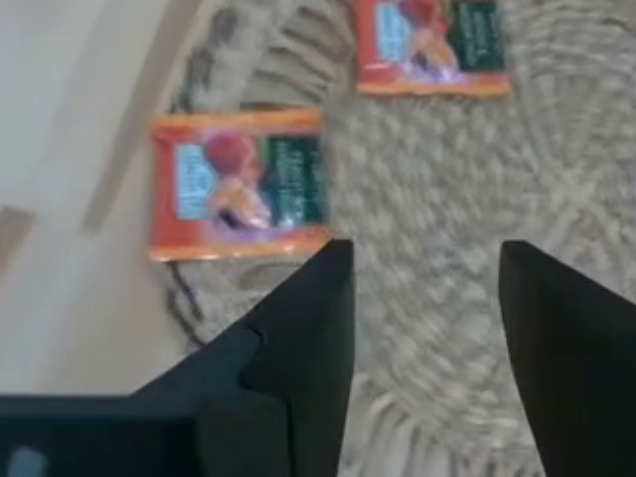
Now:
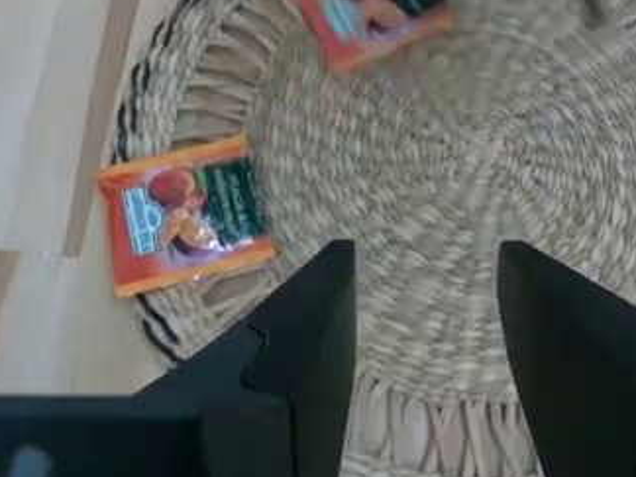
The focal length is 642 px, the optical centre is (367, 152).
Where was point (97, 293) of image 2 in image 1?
[123, 249]
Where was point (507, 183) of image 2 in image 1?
[590, 232]
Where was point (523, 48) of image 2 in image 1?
[635, 89]
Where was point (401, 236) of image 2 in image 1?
[465, 263]
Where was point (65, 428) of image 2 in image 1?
on the gripper
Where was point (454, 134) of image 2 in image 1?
[544, 165]
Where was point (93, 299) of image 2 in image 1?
[118, 254]
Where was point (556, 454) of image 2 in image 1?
on the gripper
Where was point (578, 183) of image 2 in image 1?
out of view
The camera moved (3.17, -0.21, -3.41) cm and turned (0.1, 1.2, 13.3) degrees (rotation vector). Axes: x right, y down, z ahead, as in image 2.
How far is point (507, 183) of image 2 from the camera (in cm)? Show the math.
Match in image 1: (590, 232)
Lens distortion: small
With the camera's turn undone = (590, 232) rotated by (-0.1, -1.2, -13.3) degrees = (588, 181)
Parallax in x = 588 - 507 = 81 px
Pixels from centre = 588 - 367 = 221 px
Depth = (focal length * move right - pixels from centre * move ahead) / parallax = (642 * 3.17 - 221 * (-3.41)) / 81 = (2035.14 - (-753.61)) / 81 = 2788.75 / 81 = 34.4 cm
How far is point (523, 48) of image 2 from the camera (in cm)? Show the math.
Match in image 1: (635, 89)
Lens distortion: small
With the camera's turn undone = (635, 89) rotated by (-0.1, -1.2, -13.3) degrees = (598, 33)
Parallax in x = 598 - 523 = 75 px
Pixels from centre = 598 - 367 = 231 px
Depth = (focal length * move right - pixels from centre * move ahead) / parallax = (642 * 3.17 - 231 * (-3.41)) / 75 = (2035.14 - (-787.71)) / 75 = 2822.85 / 75 = 37.6 cm
